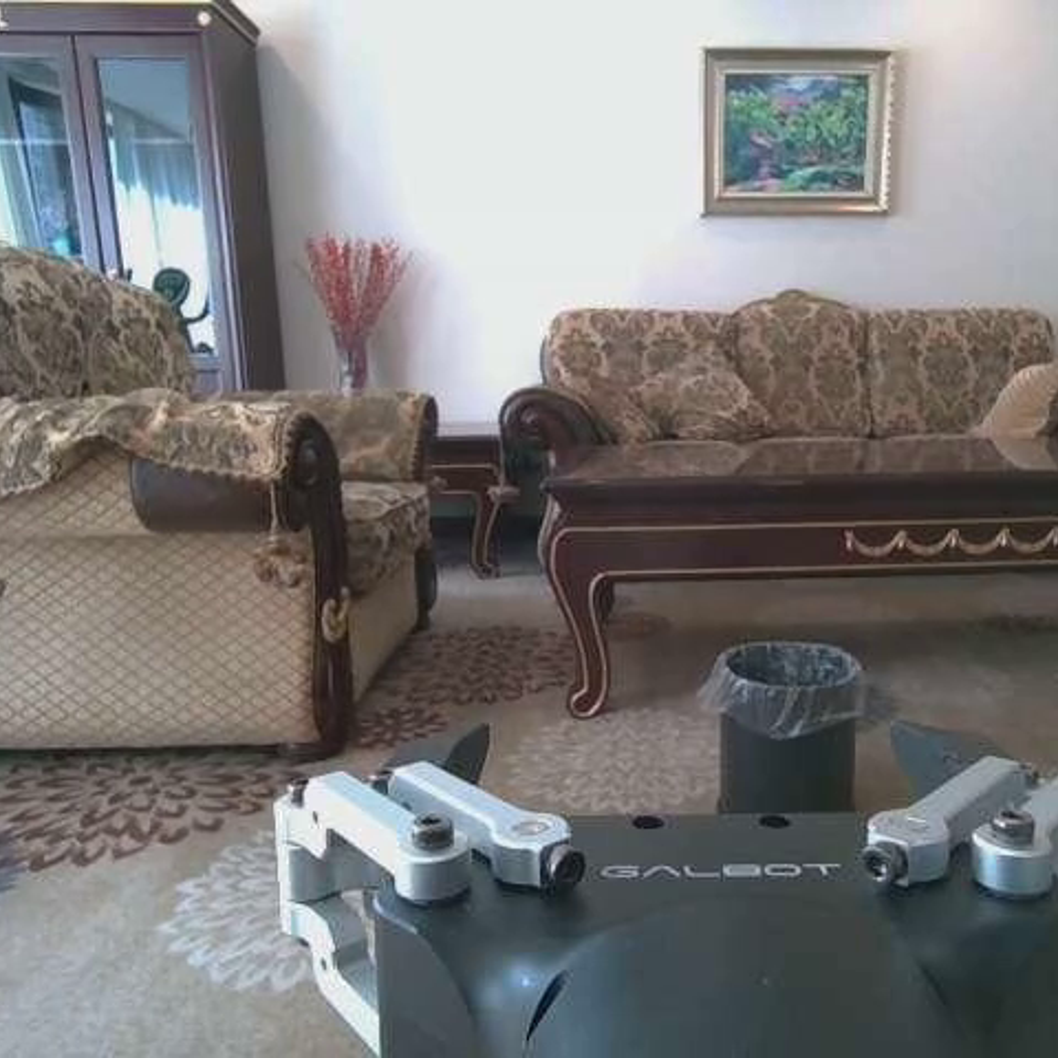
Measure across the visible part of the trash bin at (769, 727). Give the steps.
True size ~ 19.8 cm
Edge pixels: (721, 727), (854, 727)
Size in pixels = 854 - 721 = 133 px
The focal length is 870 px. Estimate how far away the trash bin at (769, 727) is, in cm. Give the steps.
Depth = focal length * true size / size in pixels = 870 * 19.8 / 133 = 129.5 cm
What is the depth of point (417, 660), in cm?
219.6
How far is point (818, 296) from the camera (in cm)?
368.9
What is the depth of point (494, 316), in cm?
367.3
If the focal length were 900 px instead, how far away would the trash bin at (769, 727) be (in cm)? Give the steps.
Depth = focal length * true size / size in pixels = 900 * 19.8 / 133 = 134.0 cm
